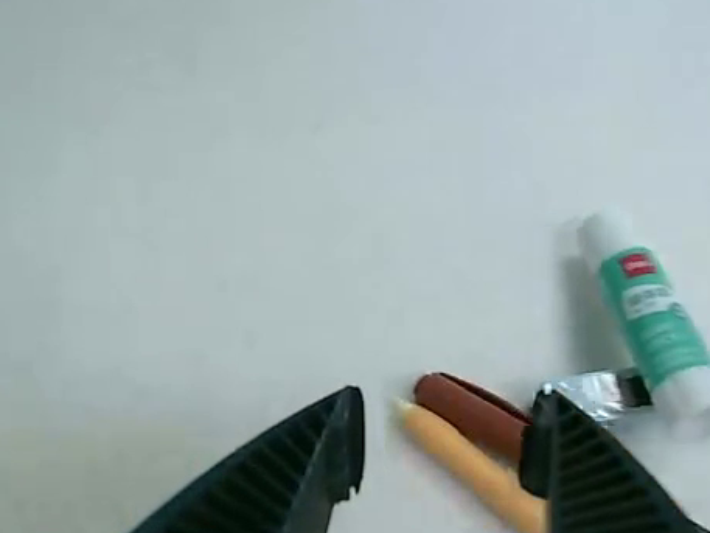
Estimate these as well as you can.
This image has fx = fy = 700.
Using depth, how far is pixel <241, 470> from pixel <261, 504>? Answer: Roughly 9 mm.
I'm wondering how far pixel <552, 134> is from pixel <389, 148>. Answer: About 67 mm apart.
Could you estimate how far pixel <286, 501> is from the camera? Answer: Its depth is about 101 mm.
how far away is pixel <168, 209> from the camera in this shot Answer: Roughly 286 mm from the viewpoint.
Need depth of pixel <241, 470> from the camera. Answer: 108 mm, roughly.
